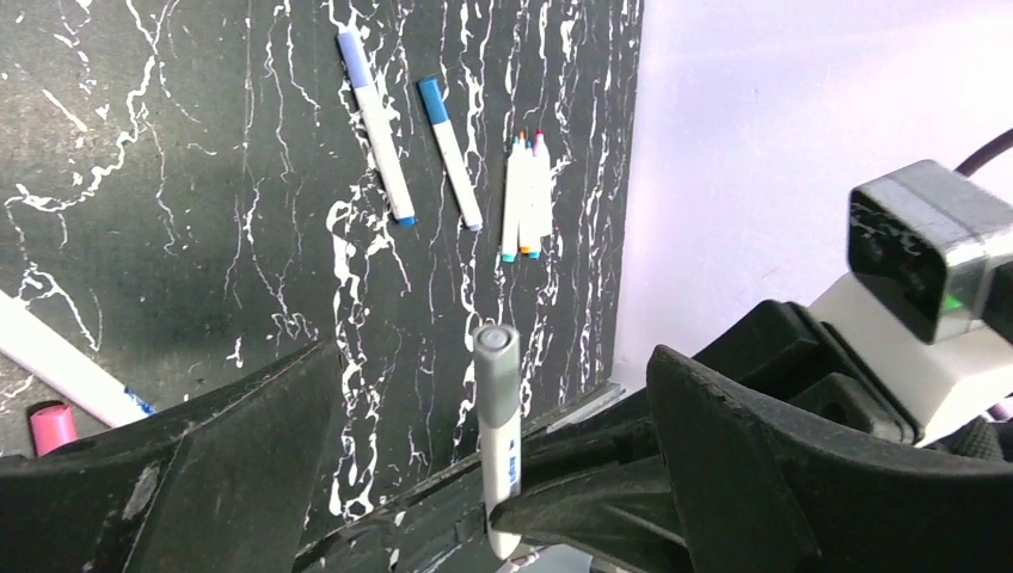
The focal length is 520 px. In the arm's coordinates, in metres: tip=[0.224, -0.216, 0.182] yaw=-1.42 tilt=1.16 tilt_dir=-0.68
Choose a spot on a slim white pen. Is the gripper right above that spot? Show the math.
Slim white pen: at (32, 345)
Where the gripper would land: (174, 293)
Gap right in the picture ≈ -0.056 m
Gap up in the picture ≈ -0.008 m
Picture right, in the arm's axes = (cos(yaw), sin(yaw)) = (cos(-1.42), sin(-1.42)) = (0.150, -0.989)
Picture up, in the arm's axes = (-sin(yaw), cos(yaw)) = (0.989, 0.150)
Move = gap right × picture right + gap up × picture up = -0.056 × (0.150, -0.989) + (-0.008) × (0.989, 0.150) = (-0.016, 0.054) m
Target = tip + move = (0.224, -0.216) + (-0.016, 0.054) = (0.208, -0.162) m
Length of the move = √((-0.016)² + 0.054²) = 0.056 m
Lined up (within 0.02 m)? 0.056 ≥ 0.02, so no
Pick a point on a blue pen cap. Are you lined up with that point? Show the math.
Blue pen cap: at (430, 84)
Where the gripper would land: (174, 293)
Gap right in the picture ≈ 0.179 m
Gap up in the picture ≈ 0.115 m
Picture right, in the arm's axes = (cos(yaw), sin(yaw)) = (cos(-1.42), sin(-1.42)) = (0.150, -0.989)
Picture up, in the arm's axes = (-sin(yaw), cos(yaw)) = (0.989, 0.150)
Move = gap right × picture right + gap up × picture up = 0.179 × (0.150, -0.989) + 0.115 × (0.989, 0.150) = (0.141, -0.160) m
Target = tip + move = (0.224, -0.216) + (0.141, -0.160) = (0.365, -0.376) m
Length of the move = √(0.141² + (-0.160)²) = 0.213 m
Lined up (within 0.02 m)? 0.213 ≥ 0.02, so no
